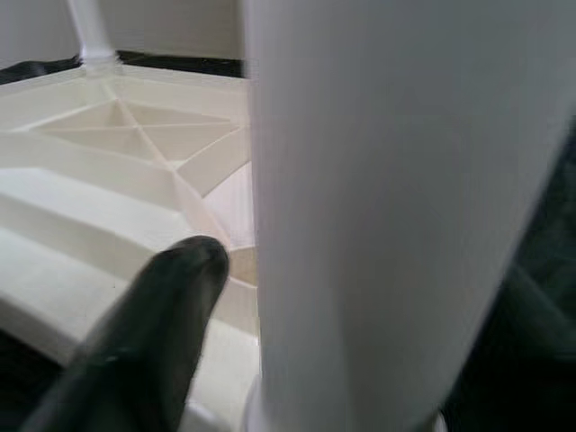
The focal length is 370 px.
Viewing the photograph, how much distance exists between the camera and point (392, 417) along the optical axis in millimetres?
64

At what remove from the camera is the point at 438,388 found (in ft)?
0.21

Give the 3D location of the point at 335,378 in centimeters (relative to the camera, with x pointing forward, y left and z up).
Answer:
(6.2, -0.8, -2.8)

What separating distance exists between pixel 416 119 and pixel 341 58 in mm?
13

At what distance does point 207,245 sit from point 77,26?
480mm

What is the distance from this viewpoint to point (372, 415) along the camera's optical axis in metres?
0.06

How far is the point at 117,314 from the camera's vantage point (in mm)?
62

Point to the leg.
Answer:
(378,198)

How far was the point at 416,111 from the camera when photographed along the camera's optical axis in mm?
50

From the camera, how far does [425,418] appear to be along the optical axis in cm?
6.5

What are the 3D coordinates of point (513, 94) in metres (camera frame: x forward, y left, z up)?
(0.049, -0.031, 0.016)

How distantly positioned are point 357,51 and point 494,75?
0.02 metres

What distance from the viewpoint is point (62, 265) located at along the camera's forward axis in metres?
0.21

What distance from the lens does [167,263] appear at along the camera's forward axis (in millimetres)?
75
